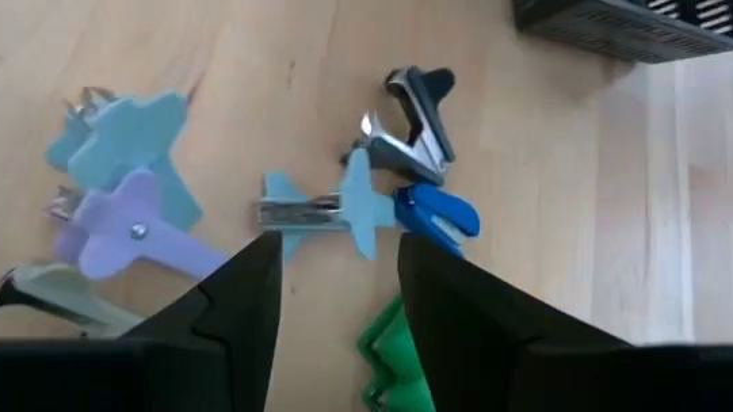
TCP lateral offset to the blue mini stapler @ column 436, row 214 = Right 1.9 in
the blue mini stapler @ column 436, row 214 forward distance from tips along the gripper's pointing direction = 3.1 in
